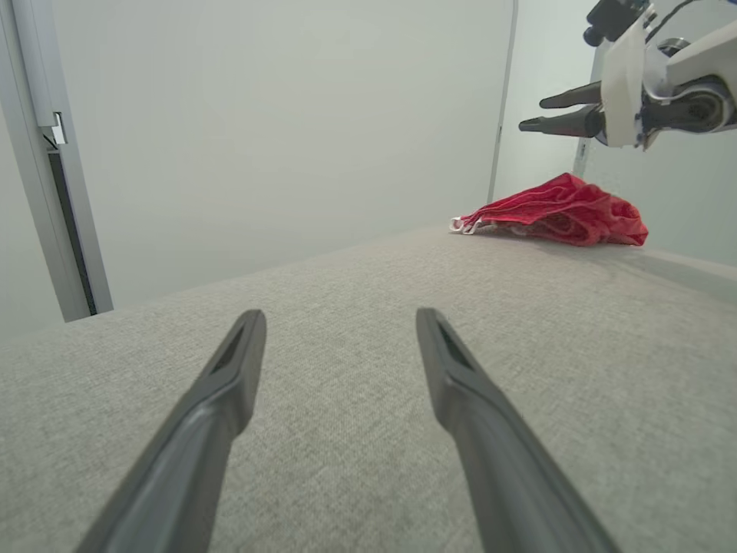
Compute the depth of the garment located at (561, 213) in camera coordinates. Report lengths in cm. About 41.0 centimeters.
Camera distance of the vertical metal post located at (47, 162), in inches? About 16.7 inches.
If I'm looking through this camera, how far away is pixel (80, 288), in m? About 0.485 meters.
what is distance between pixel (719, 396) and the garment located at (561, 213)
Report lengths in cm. About 27.5 centimeters.
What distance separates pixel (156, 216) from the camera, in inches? About 20.3 inches.
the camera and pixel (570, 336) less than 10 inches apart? Yes.
